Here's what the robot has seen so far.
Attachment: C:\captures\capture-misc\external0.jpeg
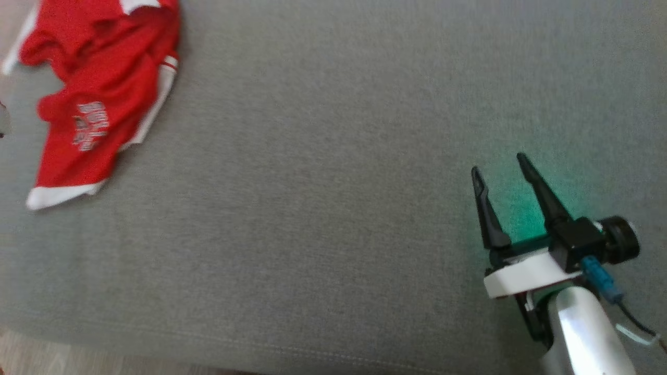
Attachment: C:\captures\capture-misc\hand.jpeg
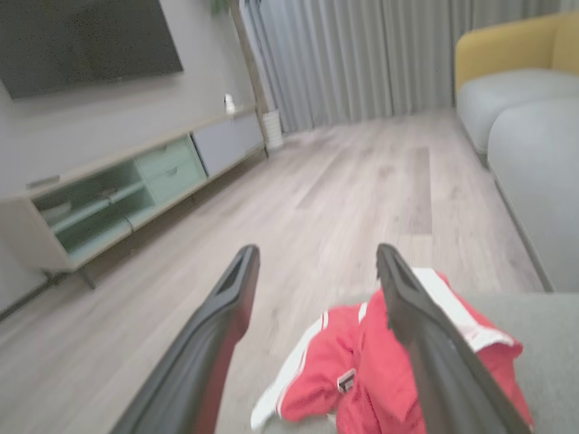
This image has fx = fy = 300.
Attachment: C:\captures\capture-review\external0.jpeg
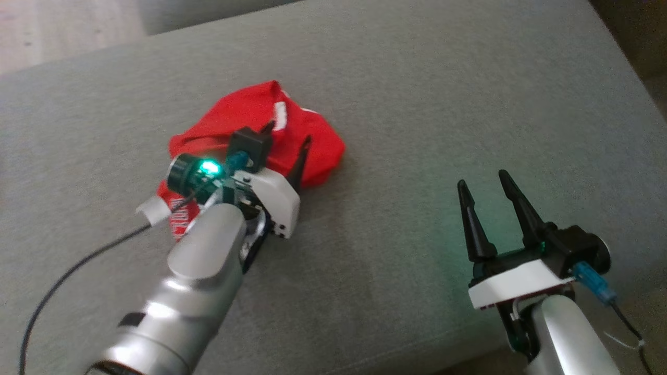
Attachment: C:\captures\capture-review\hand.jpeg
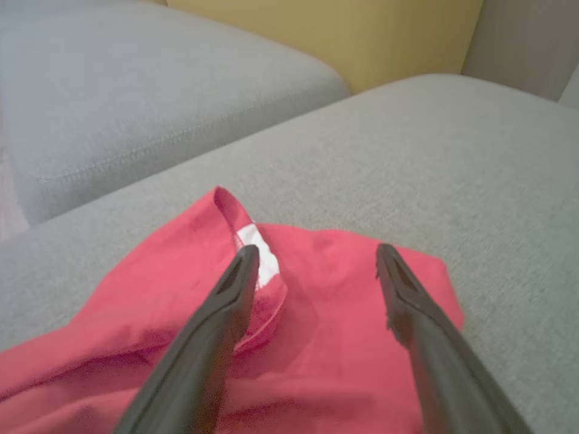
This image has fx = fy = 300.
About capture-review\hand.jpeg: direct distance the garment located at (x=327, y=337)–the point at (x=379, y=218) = 0.11 m
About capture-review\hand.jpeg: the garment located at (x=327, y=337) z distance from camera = 0.13 m
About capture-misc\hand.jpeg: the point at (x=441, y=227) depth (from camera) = 1.15 m
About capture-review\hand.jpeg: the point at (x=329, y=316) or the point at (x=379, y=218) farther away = the point at (x=379, y=218)
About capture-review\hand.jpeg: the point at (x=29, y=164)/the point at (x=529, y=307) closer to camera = the point at (x=529, y=307)
